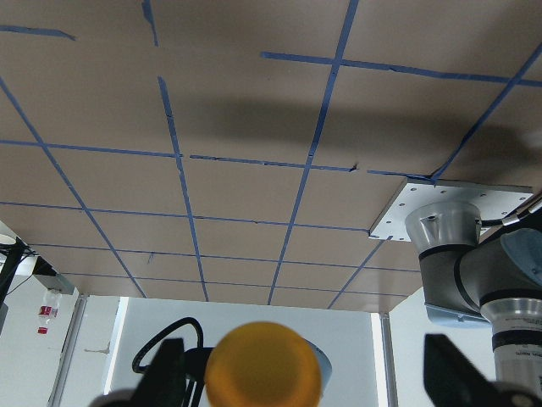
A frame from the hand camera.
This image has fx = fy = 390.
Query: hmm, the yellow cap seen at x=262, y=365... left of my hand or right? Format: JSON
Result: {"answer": "left"}
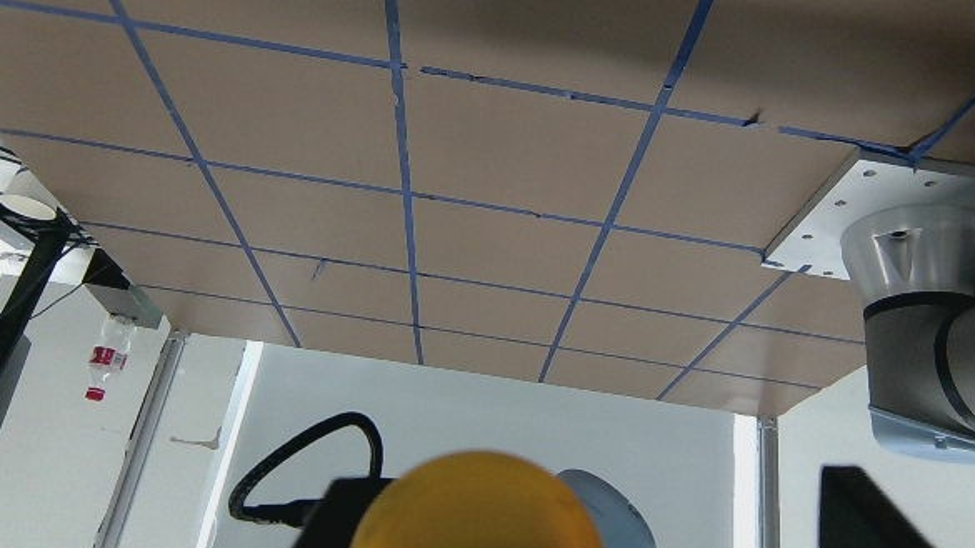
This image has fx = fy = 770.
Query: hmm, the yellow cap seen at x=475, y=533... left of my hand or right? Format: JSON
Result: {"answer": "left"}
